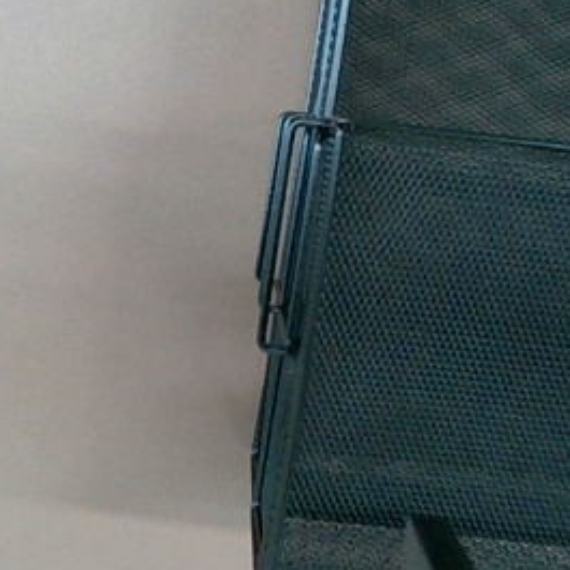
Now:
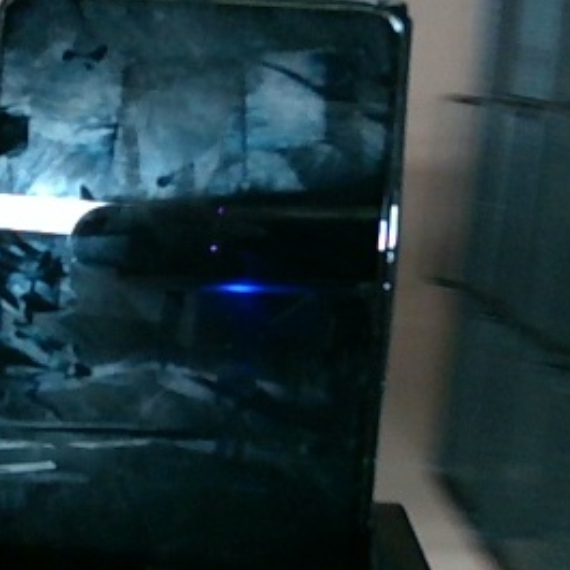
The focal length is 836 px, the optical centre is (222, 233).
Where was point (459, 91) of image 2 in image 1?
[290, 108]
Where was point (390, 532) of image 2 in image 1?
on the gripper
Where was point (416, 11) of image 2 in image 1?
[254, 34]
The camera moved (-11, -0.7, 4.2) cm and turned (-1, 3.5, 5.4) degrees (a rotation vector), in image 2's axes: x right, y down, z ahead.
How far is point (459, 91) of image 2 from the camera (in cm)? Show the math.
In image 1: (290, 108)
Lens distortion: small
Without the rotation = (290, 108) rotated by (1, -3.5, -5.4) degrees = (226, 90)
Disparity in x = 226 − 459 = -233 px
Pixels from centre = 226 − 222 = 4 px
Depth = (focal length × move right − pixels from centre × move ahead) / disparity = (836 × (-11) − 4 × 4.2) / (-233) = (-9196 − 16.8) / (-233) = -9212.8 / (-233) = 39.5 cm
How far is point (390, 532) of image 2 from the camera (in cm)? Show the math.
In image 1: it moves with the camera, so can't triangulate
Estimated depth ≈ 13.8 cm
